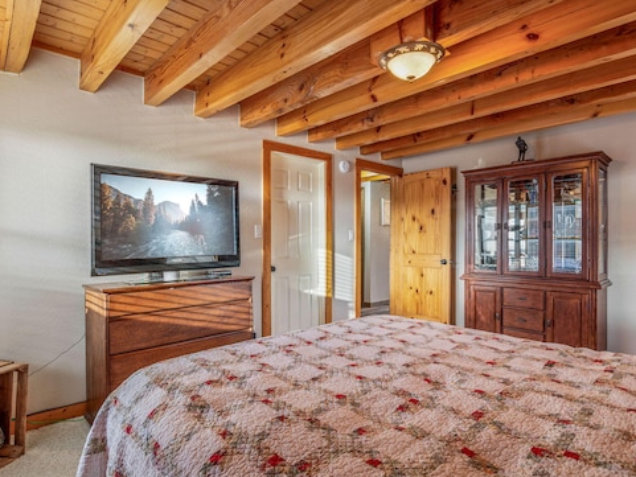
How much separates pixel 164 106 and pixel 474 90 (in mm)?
2373

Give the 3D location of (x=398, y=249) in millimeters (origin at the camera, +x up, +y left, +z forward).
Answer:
(-135, -1025, 5032)

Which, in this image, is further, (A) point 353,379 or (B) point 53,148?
(B) point 53,148

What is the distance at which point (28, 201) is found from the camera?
2534 mm

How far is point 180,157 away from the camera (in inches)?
128

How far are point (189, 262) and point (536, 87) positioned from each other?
2957 mm

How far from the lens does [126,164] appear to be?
9.68 ft

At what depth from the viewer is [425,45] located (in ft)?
6.38

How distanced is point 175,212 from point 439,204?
9.63 ft

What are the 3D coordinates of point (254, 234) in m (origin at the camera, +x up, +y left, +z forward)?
(0.04, 0.60, 3.73)

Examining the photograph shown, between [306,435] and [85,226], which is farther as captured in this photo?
[85,226]

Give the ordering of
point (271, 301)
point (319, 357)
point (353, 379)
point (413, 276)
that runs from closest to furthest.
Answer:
point (353, 379) → point (319, 357) → point (271, 301) → point (413, 276)

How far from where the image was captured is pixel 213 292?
9.46ft

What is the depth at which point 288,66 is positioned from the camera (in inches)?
92.3

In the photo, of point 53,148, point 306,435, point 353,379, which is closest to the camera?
point 306,435

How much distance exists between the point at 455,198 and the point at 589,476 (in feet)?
13.4

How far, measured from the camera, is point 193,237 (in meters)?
3.22

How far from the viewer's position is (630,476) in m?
0.84

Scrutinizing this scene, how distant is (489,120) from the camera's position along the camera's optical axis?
371 cm

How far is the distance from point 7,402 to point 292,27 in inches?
109

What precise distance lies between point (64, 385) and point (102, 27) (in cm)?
231

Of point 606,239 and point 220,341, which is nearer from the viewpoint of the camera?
point 220,341

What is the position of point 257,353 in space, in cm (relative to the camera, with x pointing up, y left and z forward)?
(-50, 26, 171)
